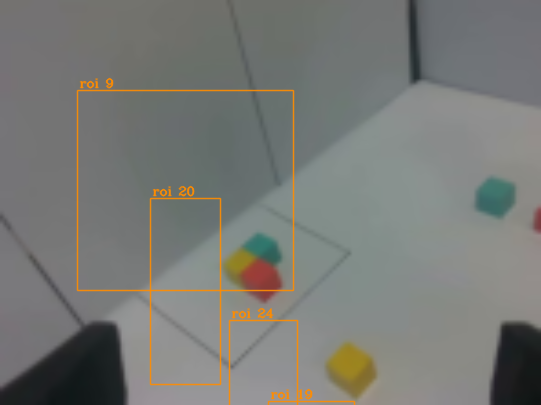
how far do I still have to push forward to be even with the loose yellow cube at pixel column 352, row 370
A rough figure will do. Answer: 0.31 meters.
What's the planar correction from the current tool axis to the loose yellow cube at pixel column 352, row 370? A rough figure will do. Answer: Right: 0.07 meters and down: 0.30 meters.
